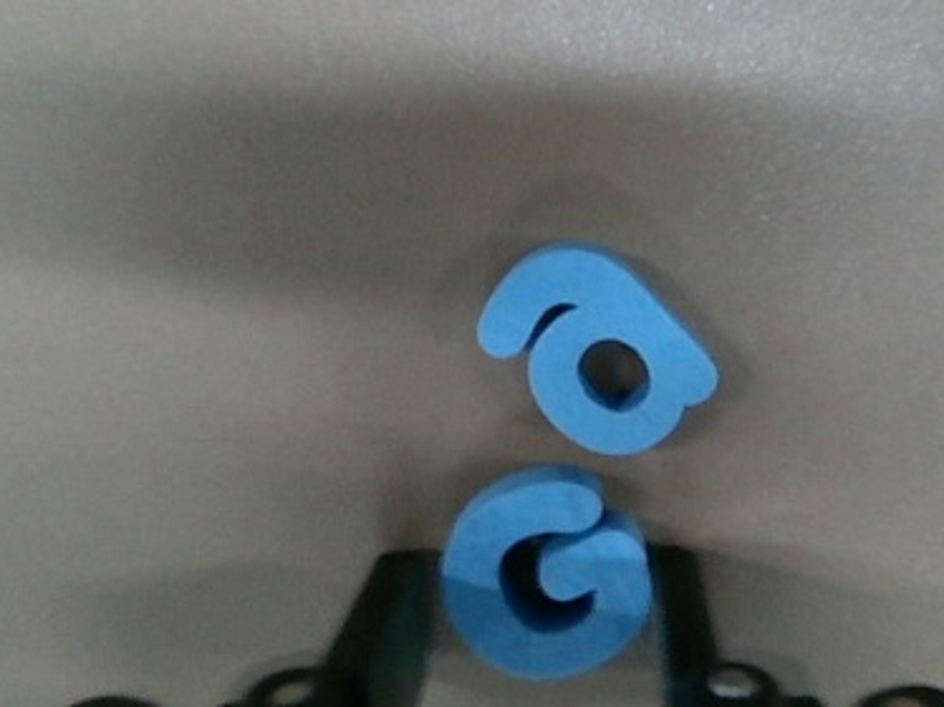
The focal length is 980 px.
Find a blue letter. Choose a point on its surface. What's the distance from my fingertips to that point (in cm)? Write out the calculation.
Where the fingertips would meet: pixel (537, 602), depth: about 16.4 cm
Blue letter: pixel (554, 622), depth: about 15.1 cm
Forward = object depth - fingertip depth = 15.1 - 16.4 = -1.3 cm
Right of the fingertips: about 0.3 cm
Down from the fingertips: about -0.1 cm
Straight-line distance = sqrt(forward^2 + right^2 + down^2) = sqrt((-1.3)^2 + 0.3^2 + (-0.1)^2) = 1.3 cm
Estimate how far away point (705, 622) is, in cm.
13.5
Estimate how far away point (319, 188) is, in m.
0.147
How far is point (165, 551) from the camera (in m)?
0.156
